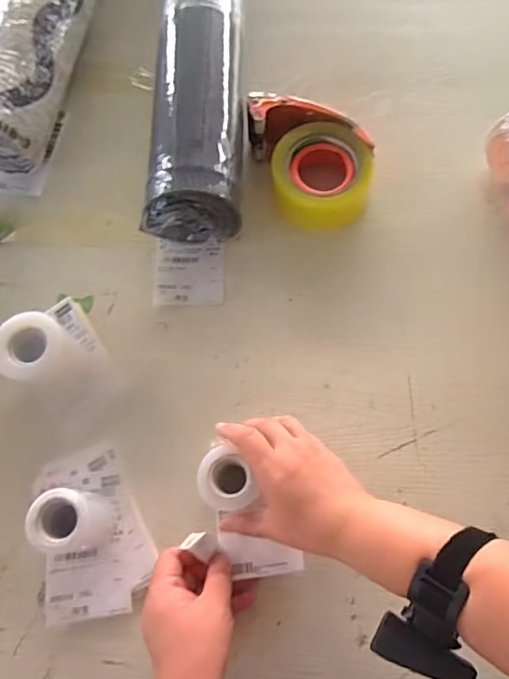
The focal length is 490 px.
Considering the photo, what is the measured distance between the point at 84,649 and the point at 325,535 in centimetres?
25.1

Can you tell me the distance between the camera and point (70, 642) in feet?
1.45

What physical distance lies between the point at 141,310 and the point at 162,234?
0.09 meters

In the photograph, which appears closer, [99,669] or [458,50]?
[99,669]

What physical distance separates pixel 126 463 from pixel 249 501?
149 millimetres

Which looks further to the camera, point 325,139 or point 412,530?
point 325,139

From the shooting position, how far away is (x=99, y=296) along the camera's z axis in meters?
0.57

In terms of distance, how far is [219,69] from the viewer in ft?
1.92

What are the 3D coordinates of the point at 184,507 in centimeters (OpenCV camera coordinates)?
(-6.6, 16.4, 47.6)

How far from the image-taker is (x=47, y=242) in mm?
600

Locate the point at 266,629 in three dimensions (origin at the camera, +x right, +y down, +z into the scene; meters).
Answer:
(0.011, 0.265, 0.434)

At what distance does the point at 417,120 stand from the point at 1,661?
0.74m

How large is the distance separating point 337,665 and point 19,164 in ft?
2.07

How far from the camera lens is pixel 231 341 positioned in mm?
539

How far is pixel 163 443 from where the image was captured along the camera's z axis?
1.653 ft

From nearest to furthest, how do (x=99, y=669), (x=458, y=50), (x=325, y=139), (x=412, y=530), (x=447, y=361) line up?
1. (x=412, y=530)
2. (x=99, y=669)
3. (x=447, y=361)
4. (x=325, y=139)
5. (x=458, y=50)

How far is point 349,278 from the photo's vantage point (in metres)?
0.54

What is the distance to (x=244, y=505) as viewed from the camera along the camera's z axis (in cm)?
41.6

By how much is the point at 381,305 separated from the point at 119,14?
1.762ft

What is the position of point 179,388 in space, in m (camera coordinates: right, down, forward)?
(-0.076, 0.053, 0.524)

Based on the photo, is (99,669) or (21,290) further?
(21,290)

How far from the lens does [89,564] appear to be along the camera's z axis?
1.521 ft

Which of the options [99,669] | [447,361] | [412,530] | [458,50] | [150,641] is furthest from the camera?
[458,50]
